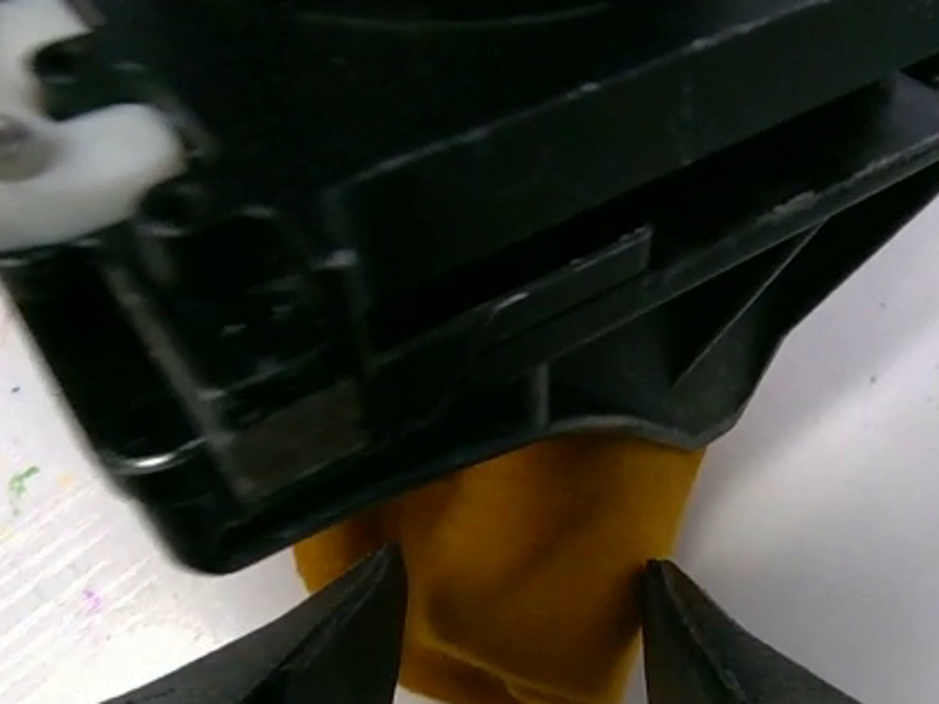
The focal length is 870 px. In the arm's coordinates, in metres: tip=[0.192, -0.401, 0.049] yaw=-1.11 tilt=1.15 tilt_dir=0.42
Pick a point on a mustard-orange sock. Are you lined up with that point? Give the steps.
Mustard-orange sock: pixel (528, 545)
Spot straight below the gripper: (522, 575)
Offset right in the image ≈ 0.001 m
Offset up in the image ≈ 0.004 m
Image right, in the arm's axes = (cos(yaw), sin(yaw)) = (cos(-1.11), sin(-1.11)) = (0.445, -0.896)
Image up, in the arm's axes = (-sin(yaw), cos(yaw)) = (0.896, 0.445)
Move = offset right × image right + offset up × image up = 0.001 × (0.445, -0.896) + 0.004 × (0.896, 0.445) = (0.004, 0.001) m
Goal = tip + move = (0.192, -0.401) + (0.004, 0.001) = (0.196, -0.400) m
Distance to move = √(0.004² + 0.001²) = 0.004 m
Lined up (within 0.02 m)? 0.004 < 0.02, so yes
